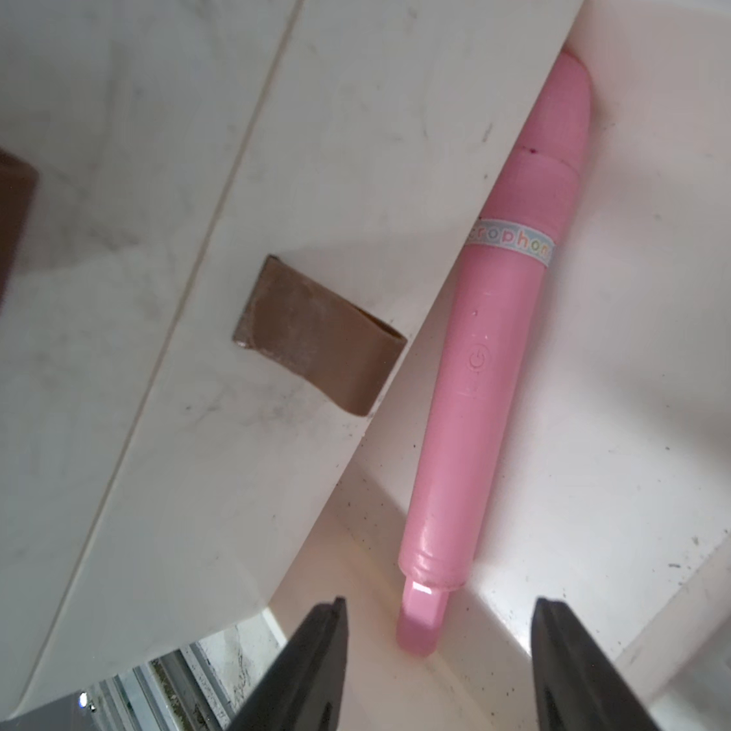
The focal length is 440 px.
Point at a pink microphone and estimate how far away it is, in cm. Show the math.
Position in the image: (525, 217)
Edges: (445, 340), (521, 362)
Apparent size = √((521 − 445)² + (362 − 340)²) = 79 px
Physical size ≈ 3.1 cm
Distance from the camera = focal length × physical size ÷ apparent size = 440 × 3.1 ÷ 79 = 17.3 cm
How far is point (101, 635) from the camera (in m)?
0.117
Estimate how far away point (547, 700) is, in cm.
9.1
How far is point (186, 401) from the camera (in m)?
0.100
